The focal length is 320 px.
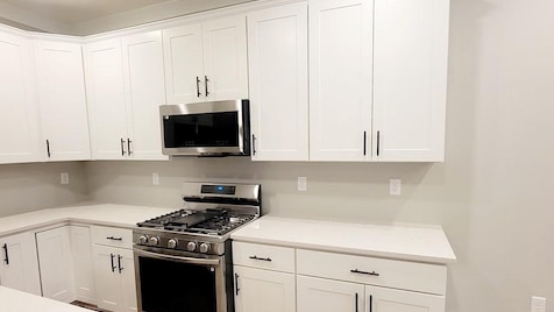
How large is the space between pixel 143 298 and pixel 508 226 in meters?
2.67

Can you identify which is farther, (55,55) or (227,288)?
(55,55)

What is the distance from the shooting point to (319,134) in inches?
87.4

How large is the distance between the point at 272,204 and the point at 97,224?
1.50m

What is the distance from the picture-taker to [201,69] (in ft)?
8.38

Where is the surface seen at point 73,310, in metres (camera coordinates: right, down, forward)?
(-0.72, 0.55, 1.10)

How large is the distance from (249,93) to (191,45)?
65cm

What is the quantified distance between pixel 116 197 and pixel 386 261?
289cm

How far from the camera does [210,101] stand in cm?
250

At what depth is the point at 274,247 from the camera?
204cm

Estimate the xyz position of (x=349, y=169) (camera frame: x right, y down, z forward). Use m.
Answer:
(0.56, 0.11, 2.42)

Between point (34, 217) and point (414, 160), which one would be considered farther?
point (34, 217)

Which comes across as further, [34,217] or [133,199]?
[133,199]

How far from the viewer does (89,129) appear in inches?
122

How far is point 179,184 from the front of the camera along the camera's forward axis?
121 inches

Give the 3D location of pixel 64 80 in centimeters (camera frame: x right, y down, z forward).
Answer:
(-195, -68, 298)

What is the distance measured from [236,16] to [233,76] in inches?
16.7

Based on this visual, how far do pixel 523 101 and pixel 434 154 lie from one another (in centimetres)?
69

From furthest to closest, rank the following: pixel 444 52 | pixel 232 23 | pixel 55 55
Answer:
1. pixel 55 55
2. pixel 232 23
3. pixel 444 52

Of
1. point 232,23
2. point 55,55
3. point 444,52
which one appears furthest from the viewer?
point 55,55

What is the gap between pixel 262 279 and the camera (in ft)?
6.82

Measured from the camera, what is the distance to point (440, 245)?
72.9 inches

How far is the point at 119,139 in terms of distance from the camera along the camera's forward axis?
2968mm
